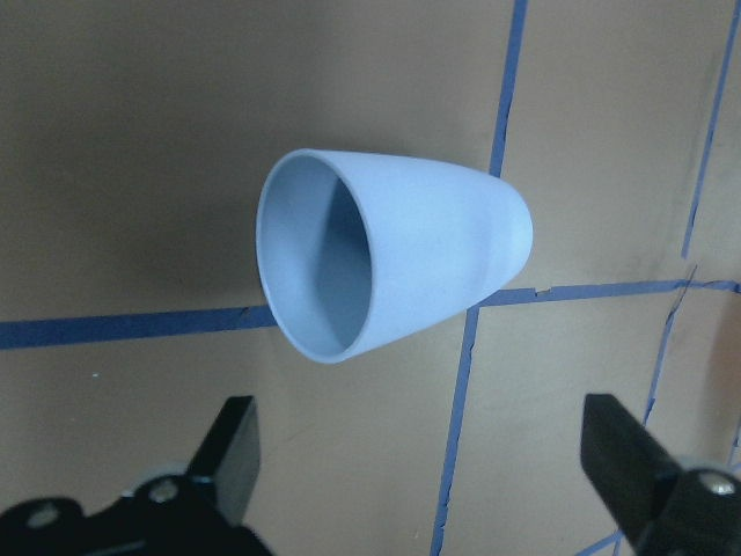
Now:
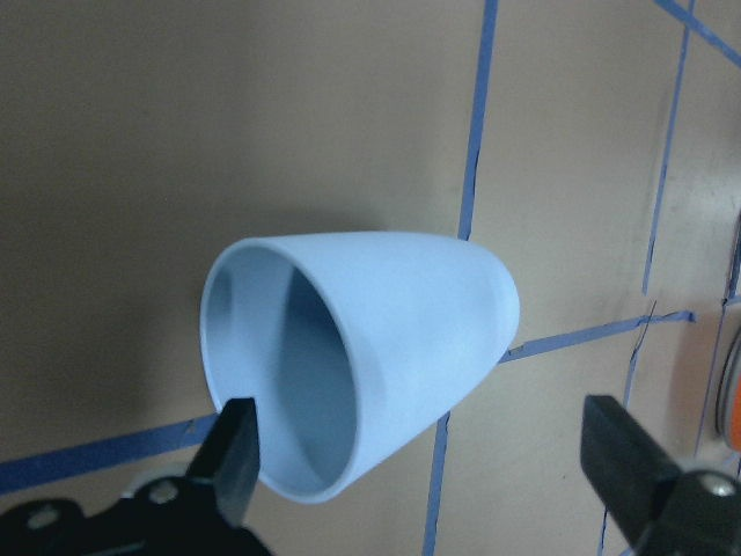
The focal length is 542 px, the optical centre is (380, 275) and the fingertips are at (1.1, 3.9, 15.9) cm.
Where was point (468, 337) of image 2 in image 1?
[475, 256]
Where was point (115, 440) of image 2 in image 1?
[186, 314]
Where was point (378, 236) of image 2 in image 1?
[410, 161]
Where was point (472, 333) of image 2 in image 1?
[480, 254]
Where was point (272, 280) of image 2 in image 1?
[318, 188]
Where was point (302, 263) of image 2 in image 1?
[343, 173]
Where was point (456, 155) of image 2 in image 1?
[488, 104]
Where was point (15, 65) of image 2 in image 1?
out of view
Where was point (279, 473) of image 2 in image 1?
[310, 344]
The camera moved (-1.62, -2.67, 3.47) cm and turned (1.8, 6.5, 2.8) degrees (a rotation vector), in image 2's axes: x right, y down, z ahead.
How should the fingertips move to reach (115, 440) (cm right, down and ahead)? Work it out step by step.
Same point in image 1: (186, 314)
Lens distortion: small
With the camera's turn undone = (186, 314) rotated by (-1.8, -6.5, -2.8) degrees = (115, 345)
Disparity in y = 345 − 440 = -95 px
Pixels from centre = 345 − 275 = 70 px
Depth = (focal length × move down − pixels from centre × move ahead) / disparity = (542 × (-2.67) − 70 × 3.47) / (-95) = (-1447.14 − 242.9) / (-95) = -1690.04 / (-95) = 17.8 cm
Right of the camera = (x − centre x) × depth / focal length = (115 − 380) × 17.8 / 542 = -8.7 cm
Down from the camera = (y − centre y) × depth / focal length = (440 − 275) × 17.8 / 542 = 5.4 cm
Offset = (right, down, depth) − fingertips = (-8.7, 5.4, 17.8) − (1.1, 3.9, 15.9) = (-9.8, 1.5, 1.9) cm
Between the fingers? no
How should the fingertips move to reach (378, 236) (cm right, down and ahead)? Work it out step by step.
Same point in image 1: (410, 161)
Lens distortion: small
With the camera's turn undone = (410, 161) rotated by (-1.8, -6.5, -2.8) degrees = (343, 179)
Disparity in y = 179 − 236 = -57 px
Pixels from centre = 179 − 275 = -96 px
Depth = (focal length × move down − pixels from centre × move ahead) / disparity = (542 × (-2.67) − (-96) × 3.47) / (-57) = (-1447.14 − (-333.12)) / (-57) = -1114.02 / (-57) = 19.5 cm
Right of the camera = (x − centre x) × depth / focal length = (378 − 380) × 19.5 / 542 = -0.1 cm
Down from the camera = (y − centre y) × depth / focal length = (236 − 275) × 19.5 / 542 = -1.4 cm
Offset = (right, down, depth) − fingertips = (-0.1, -1.4, 19.5) − (1.1, 3.9, 15.9) = (-1.2, -5.3, 3.6) cm
Between the fingers? no
